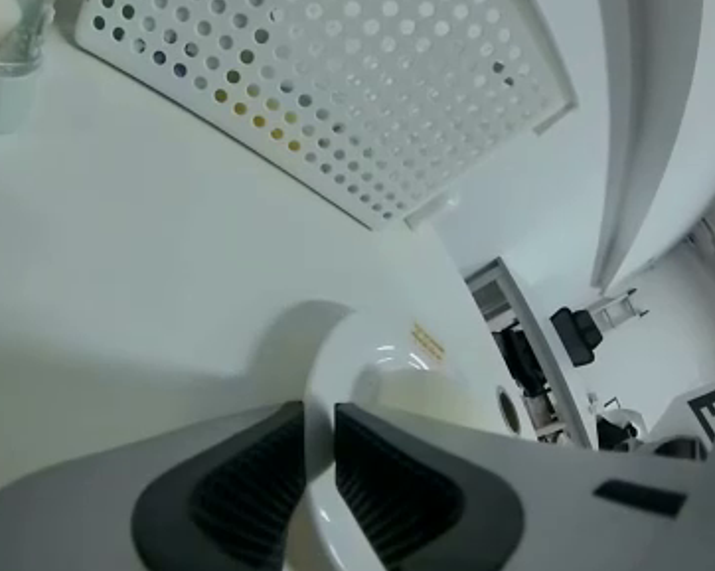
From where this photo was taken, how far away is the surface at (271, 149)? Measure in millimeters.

Approx. 199 mm.

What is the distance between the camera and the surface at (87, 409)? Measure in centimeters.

Approx. 6.5 cm.

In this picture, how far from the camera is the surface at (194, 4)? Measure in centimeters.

Approx. 10.8 cm.

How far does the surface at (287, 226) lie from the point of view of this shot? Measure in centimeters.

Approx. 18.9 cm.

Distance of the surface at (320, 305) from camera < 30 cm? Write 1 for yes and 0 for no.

1

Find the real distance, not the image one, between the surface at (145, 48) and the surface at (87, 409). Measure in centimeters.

Approx. 19.9 cm.

